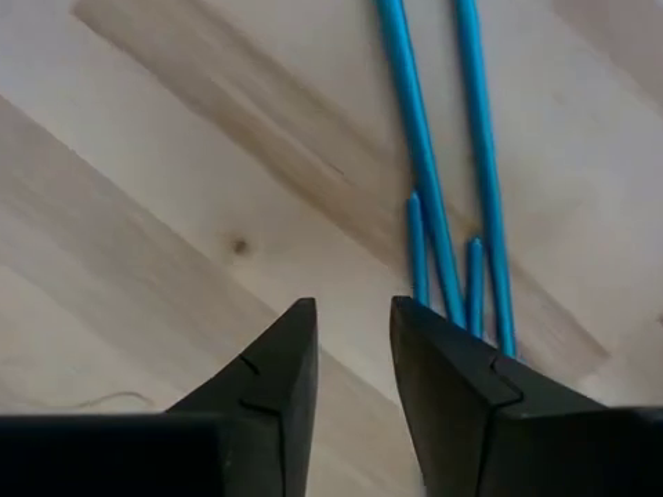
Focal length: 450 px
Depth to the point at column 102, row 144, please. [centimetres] 12.6 cm
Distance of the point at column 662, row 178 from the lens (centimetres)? 12.5 cm
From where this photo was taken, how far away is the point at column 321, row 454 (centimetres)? 15.3 cm
